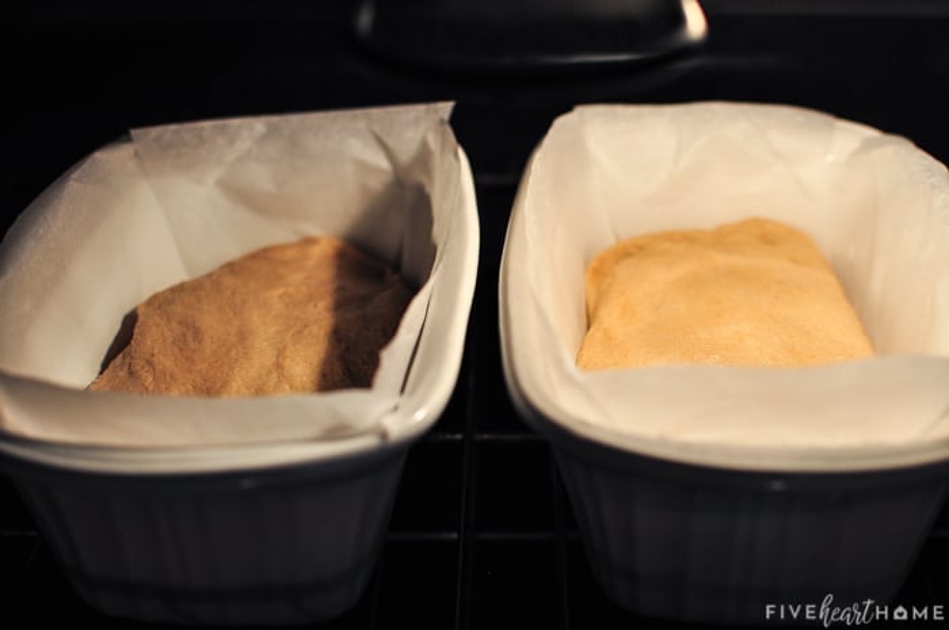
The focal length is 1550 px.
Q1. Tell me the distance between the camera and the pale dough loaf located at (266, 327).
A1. 0.485m

